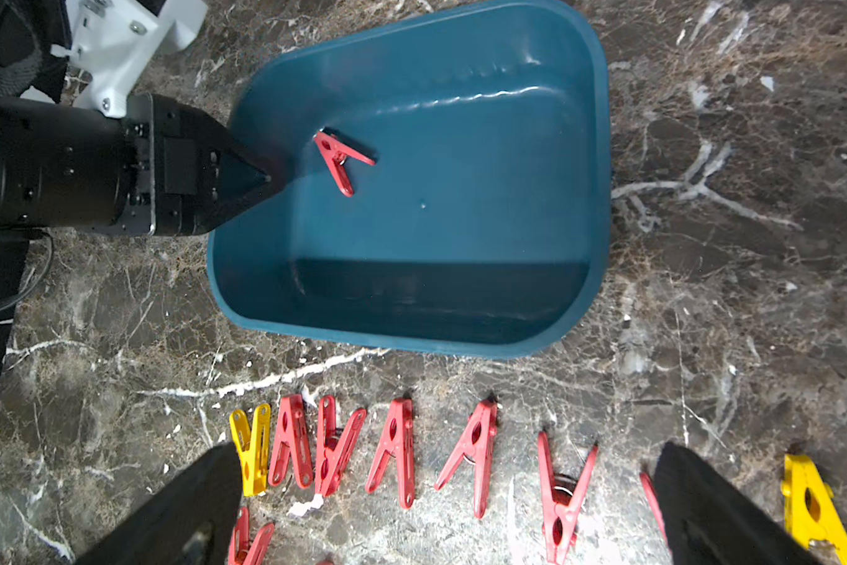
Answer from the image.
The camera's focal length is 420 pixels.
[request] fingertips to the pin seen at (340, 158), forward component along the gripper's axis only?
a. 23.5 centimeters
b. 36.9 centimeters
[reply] a
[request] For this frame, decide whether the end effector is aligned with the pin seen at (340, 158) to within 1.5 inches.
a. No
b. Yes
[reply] a
